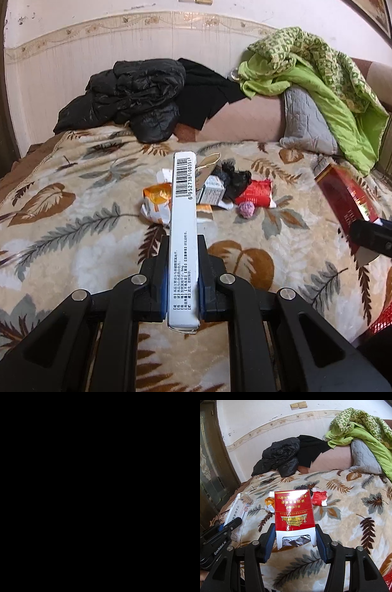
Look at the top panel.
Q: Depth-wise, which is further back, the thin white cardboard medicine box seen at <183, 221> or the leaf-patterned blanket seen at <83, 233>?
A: the leaf-patterned blanket
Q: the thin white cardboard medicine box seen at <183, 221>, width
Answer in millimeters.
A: 14 millimeters
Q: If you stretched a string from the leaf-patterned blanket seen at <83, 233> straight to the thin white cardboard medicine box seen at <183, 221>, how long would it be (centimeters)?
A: 25 centimeters
